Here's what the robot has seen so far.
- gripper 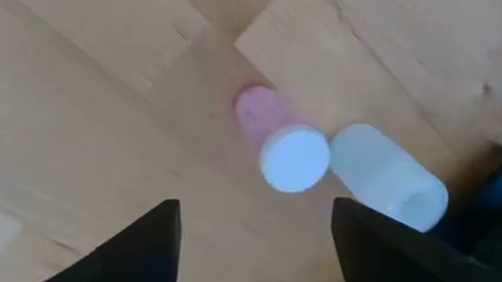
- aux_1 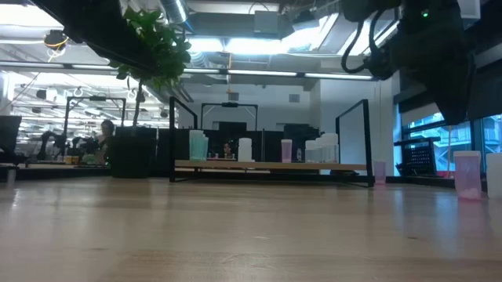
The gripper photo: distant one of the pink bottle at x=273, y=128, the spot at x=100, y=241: the spot at x=100, y=241
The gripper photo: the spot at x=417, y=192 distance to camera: 6.8 in
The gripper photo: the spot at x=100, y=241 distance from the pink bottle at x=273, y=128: 5.2 in
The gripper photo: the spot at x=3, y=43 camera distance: 6.4 in
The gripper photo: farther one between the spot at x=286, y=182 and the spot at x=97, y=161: the spot at x=97, y=161
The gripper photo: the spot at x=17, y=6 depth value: 6.2 in
